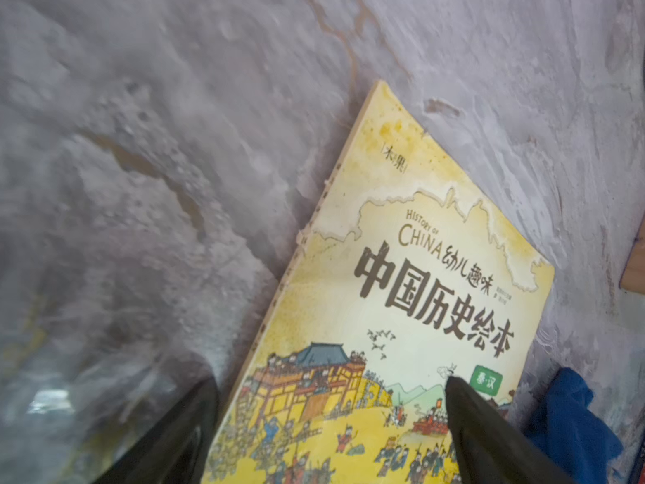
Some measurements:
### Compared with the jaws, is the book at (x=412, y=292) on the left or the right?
right

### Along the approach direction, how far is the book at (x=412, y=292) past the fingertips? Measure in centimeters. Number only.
4.6

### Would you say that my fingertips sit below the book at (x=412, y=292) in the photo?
yes

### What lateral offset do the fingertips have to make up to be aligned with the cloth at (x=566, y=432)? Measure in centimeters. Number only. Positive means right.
18.2

